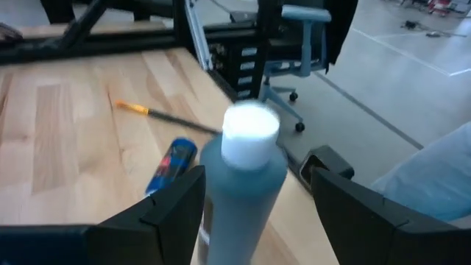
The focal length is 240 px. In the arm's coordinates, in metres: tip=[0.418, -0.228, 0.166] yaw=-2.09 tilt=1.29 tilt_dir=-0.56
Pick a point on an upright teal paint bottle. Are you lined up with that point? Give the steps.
Upright teal paint bottle: at (241, 193)
Going straight down, the gripper lands at: (253, 201)
Gap right in the image ≈ -0.005 m
Gap up in the image ≈ 0.001 m
Image right, in the arm's axes = (cos(yaw), sin(yaw)) = (cos(-2.09), sin(-2.09)) = (-0.496, -0.868)
Image up, in the arm's axes = (-sin(yaw), cos(yaw)) = (0.868, -0.496)
Move = gap right · image right + gap up · image up = -0.005 · (-0.496, -0.868) + 0.001 · (0.868, -0.496) = (0.003, 0.004) m
Target = tip + move = (0.418, -0.228) + (0.003, 0.004) = (0.421, -0.224) m
Length of the move = √(0.003² + 0.004²) = 0.005 m
Lined up (within 0.02 m)? 0.005 < 0.02, so yes
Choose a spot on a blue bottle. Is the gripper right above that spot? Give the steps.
Blue bottle: at (171, 165)
Going straight down, the gripper lands at: (253, 201)
Gap right in the image ≈ -0.067 m
Gap up in the image ≈ 0.106 m
Image right, in the arm's axes = (cos(yaw), sin(yaw)) = (cos(-2.09), sin(-2.09)) = (-0.496, -0.868)
Image up, in the arm's axes = (-sin(yaw), cos(yaw)) = (0.868, -0.496)
Move = gap right · image right + gap up · image up = -0.067 · (-0.496, -0.868) + 0.106 · (0.868, -0.496) = (0.125, 0.006) m
Target = tip + move = (0.418, -0.228) + (0.125, 0.006) = (0.543, -0.222) m
Length of the move = √(0.125² + 0.006²) = 0.125 m
Lined up (within 0.02 m)? 0.125 ≥ 0.02, so no
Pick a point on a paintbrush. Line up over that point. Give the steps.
Paintbrush: at (159, 114)
Going straight down, the gripper lands at: (253, 201)
Gap right in the image ≈ -0.111 m
Gap up in the image ≈ 0.223 m
Image right, in the arm's axes = (cos(yaw), sin(yaw)) = (cos(-2.09), sin(-2.09)) = (-0.496, -0.868)
Image up, in the arm's axes = (-sin(yaw), cos(yaw)) = (0.868, -0.496)
Move = gap right · image right + gap up · image up = -0.111 · (-0.496, -0.868) + 0.223 · (0.868, -0.496) = (0.249, -0.014) m
Target = tip + move = (0.418, -0.228) + (0.249, -0.014) = (0.667, -0.242) m
Length of the move = √(0.249² + (-0.014)²) = 0.249 m
Lined up before the move (within 0.02 m)? 0.249 ≥ 0.02, so no
